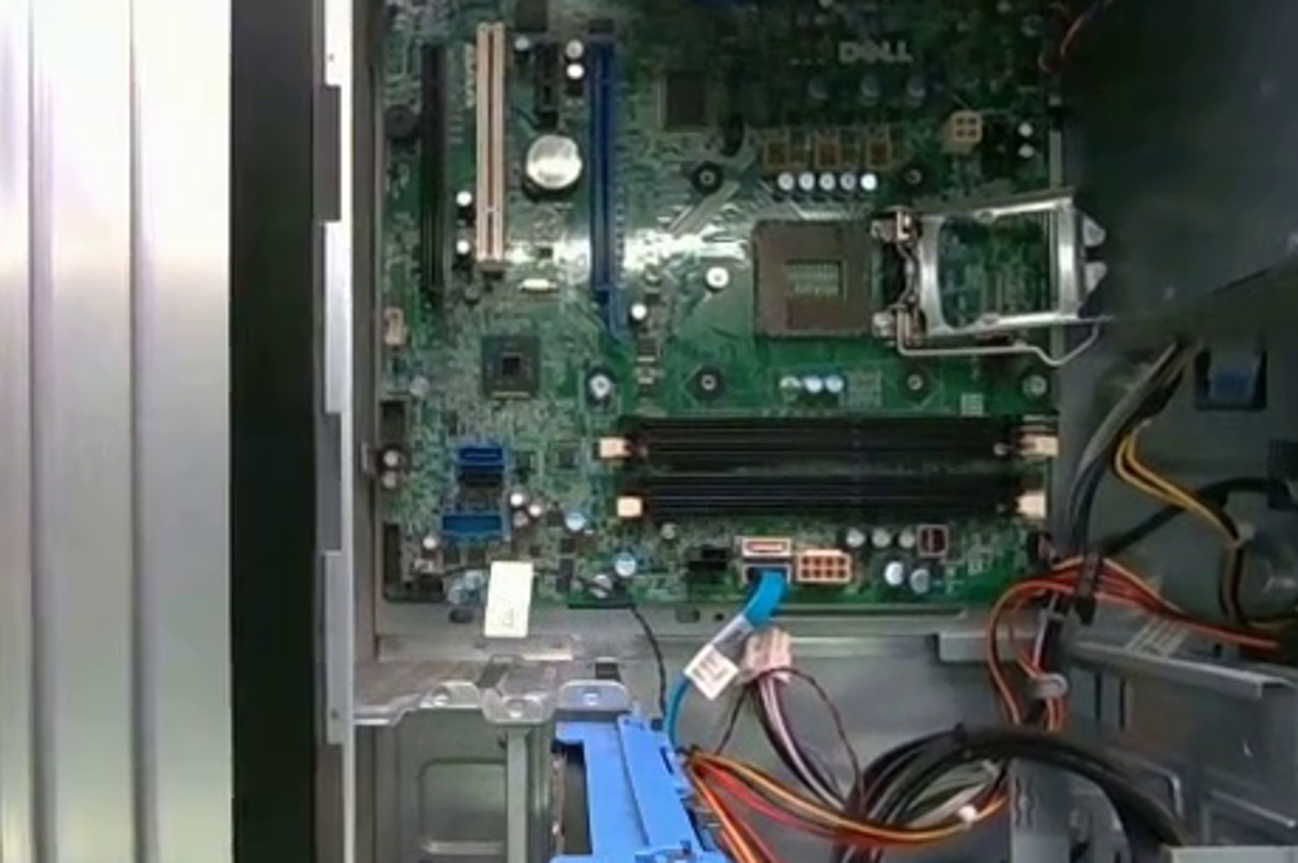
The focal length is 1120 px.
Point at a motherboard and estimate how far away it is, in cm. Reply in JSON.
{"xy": [670, 379], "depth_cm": 40.5}
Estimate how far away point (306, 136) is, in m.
0.252
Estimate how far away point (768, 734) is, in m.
0.394
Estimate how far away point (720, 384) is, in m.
0.404
